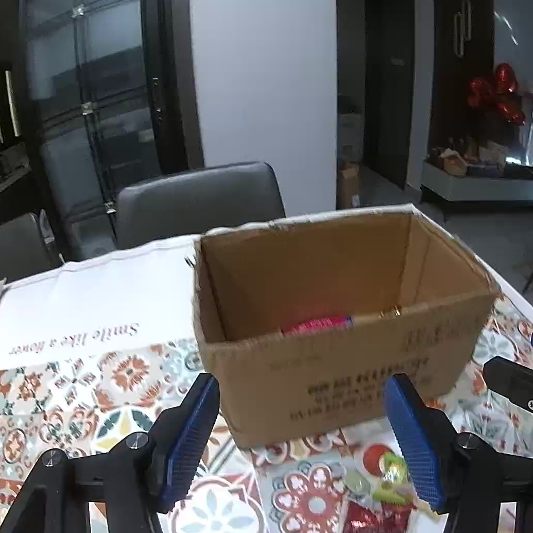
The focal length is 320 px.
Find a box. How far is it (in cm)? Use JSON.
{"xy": [415, 293], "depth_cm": 35.2}
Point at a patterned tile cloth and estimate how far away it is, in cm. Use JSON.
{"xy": [258, 509], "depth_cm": 23.0}
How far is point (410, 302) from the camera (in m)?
0.367
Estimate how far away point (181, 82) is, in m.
0.964
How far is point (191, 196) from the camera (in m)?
0.623
